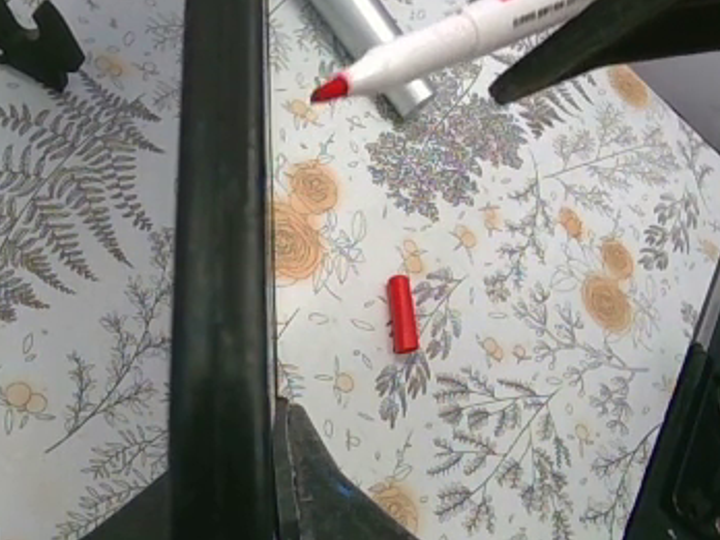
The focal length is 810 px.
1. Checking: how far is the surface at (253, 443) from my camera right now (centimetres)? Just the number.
7.0
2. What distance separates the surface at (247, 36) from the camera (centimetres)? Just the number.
8.1
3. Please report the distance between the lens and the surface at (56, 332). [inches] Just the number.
12.5
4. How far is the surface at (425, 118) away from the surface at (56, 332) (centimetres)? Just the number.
27.2
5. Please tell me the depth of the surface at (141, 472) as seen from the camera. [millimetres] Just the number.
310
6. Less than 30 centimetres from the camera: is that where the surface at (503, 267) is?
no
